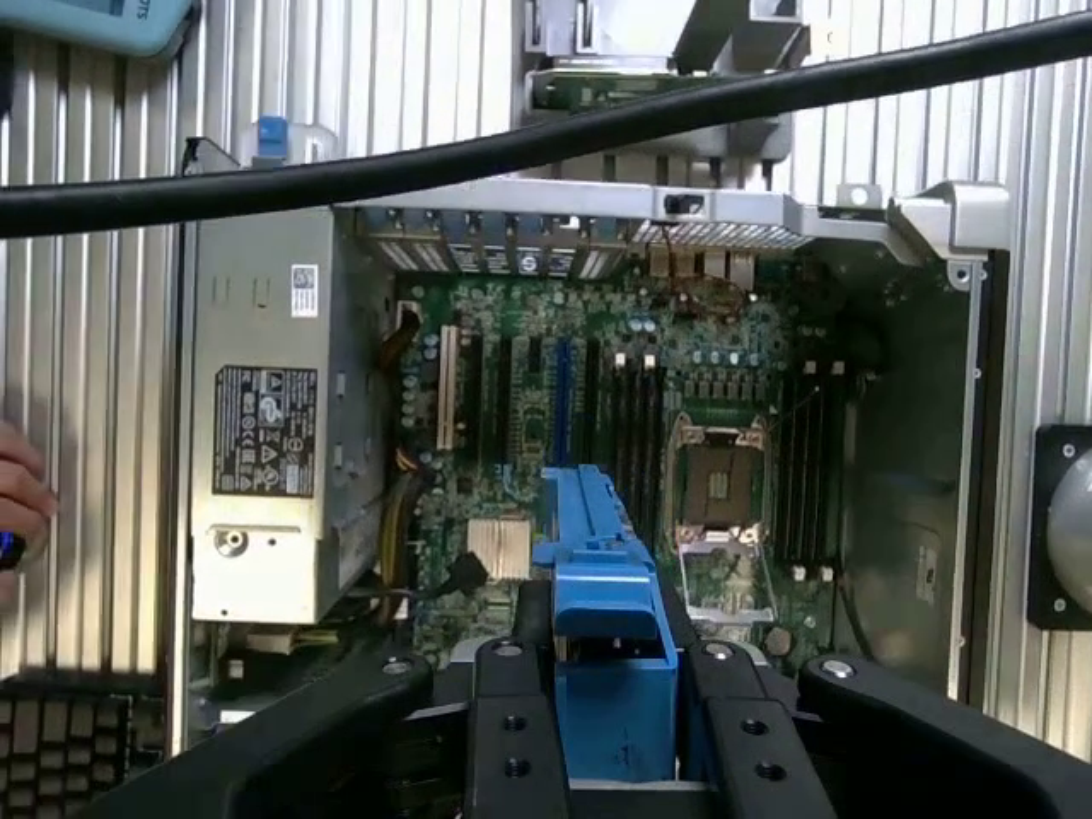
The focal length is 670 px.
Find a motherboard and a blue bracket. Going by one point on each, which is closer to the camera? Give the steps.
Motherboard: pixel (695, 384), depth ≈ 48.7 cm
Blue bracket: pixel (616, 695), depth ≈ 11.1 cm
Comparison: 11.1 < 48.7
Answer: blue bracket
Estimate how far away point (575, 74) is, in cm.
41.5
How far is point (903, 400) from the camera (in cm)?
41.4
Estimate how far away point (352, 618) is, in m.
0.426
